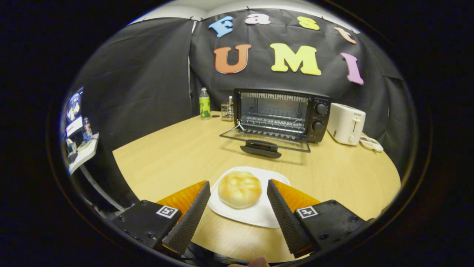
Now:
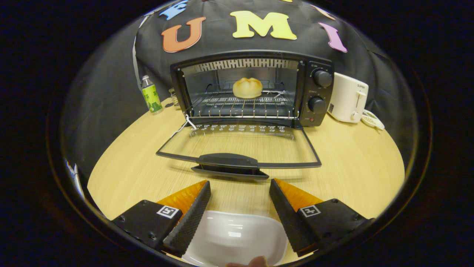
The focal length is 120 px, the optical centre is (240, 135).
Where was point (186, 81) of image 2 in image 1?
[242, 101]
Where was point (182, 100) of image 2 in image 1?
[236, 113]
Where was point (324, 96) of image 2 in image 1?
[323, 121]
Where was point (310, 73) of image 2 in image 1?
[314, 105]
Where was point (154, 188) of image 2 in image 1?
[205, 158]
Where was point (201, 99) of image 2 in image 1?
[245, 116]
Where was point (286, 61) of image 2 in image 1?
[303, 98]
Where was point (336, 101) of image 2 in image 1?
[337, 127]
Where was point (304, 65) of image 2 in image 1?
[311, 101]
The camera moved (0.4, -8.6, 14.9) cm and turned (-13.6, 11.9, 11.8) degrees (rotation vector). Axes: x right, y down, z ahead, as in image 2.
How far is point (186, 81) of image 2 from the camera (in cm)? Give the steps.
In image 1: (242, 101)
Lens distortion: too large to triangulate
Depth ≈ 22.9 cm
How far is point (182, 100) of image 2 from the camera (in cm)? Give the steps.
In image 1: (236, 113)
Lens distortion: too large to triangulate
Depth ≈ 24.8 cm
